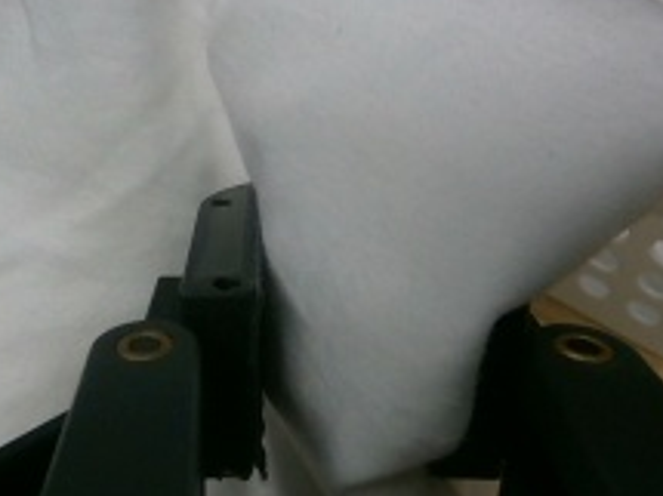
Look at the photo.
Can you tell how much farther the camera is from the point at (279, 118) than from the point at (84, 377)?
Roughly 2.9 centimeters
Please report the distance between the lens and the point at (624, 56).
Roughly 7.6 centimeters
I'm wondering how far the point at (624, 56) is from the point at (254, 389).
Roughly 5.6 centimeters
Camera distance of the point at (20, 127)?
Roughly 12.4 centimeters
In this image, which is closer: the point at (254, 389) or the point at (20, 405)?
The point at (254, 389)
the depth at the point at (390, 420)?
Roughly 8.4 centimeters
